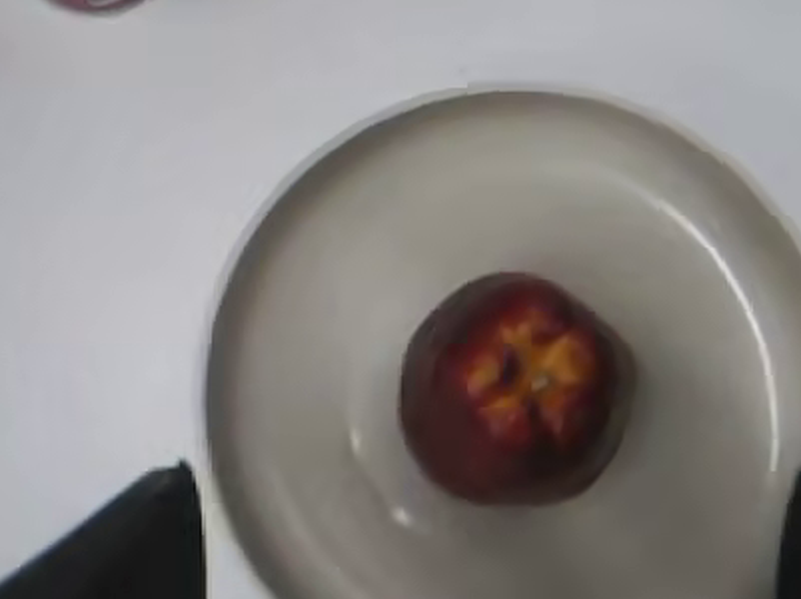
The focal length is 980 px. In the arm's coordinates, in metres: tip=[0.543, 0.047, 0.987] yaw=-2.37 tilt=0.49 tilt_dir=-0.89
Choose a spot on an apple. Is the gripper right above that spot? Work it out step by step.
Apple: at (516, 388)
Spot straight below the gripper: (450, 456)
Offset right in the image ≈ 0.017 m
Offset up in the image ≈ 0.019 m
Image right, in the arm's axes = (cos(yaw), sin(yaw)) = (cos(-2.37), sin(-2.37)) = (-0.717, -0.697)
Image up, in the arm's axes = (-sin(yaw), cos(yaw)) = (0.697, -0.717)
Move = offset right · image right + offset up · image up = 0.017 · (-0.717, -0.697) + 0.019 · (0.697, -0.717) = (0.001, -0.025) m
Goal = tip + move = (0.543, 0.047) + (0.001, -0.025) = (0.544, 0.022) m
Distance to move = √(0.001² + (-0.025)²) = 0.025 m
Lined up (within 0.02 m)? 0.025 ≥ 0.02, so no
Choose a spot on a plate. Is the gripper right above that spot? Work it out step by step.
Plate: at (708, 332)
Spot straight below the gripper: (450, 456)
Offset right in the image ≈ 0.090 m
Offset up in the image ≈ 0.039 m
Image right, in the arm's axes = (cos(yaw), sin(yaw)) = (cos(-2.37), sin(-2.37)) = (-0.717, -0.697)
Image up, in the arm's axes = (-sin(yaw), cos(yaw)) = (0.697, -0.717)
Move = offset right · image right + offset up · image up = 0.090 · (-0.717, -0.697) + 0.039 · (0.697, -0.717) = (-0.037, -0.091) m
Goal = tip + move = (0.543, 0.047) + (-0.037, -0.091) = (0.506, -0.044) m
Distance to move = √((-0.037)² + (-0.091)²) = 0.098 m
Lined up (within 0.02 m)? 0.098 ≥ 0.02, so no
